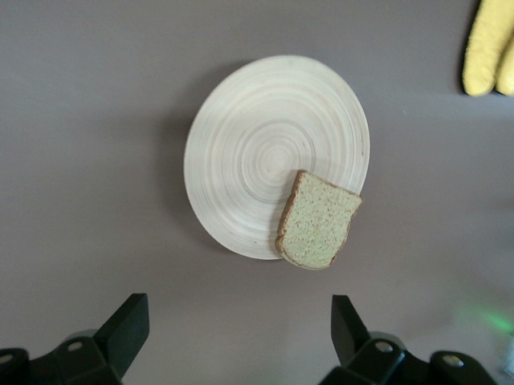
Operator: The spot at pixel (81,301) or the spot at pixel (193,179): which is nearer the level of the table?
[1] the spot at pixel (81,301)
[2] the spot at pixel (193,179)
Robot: [1]
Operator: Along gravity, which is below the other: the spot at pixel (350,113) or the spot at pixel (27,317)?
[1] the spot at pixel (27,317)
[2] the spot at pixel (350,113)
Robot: [1]
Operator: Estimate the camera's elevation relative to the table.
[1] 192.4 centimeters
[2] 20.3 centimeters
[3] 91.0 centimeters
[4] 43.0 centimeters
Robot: [4]
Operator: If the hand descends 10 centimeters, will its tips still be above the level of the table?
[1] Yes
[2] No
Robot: [1]
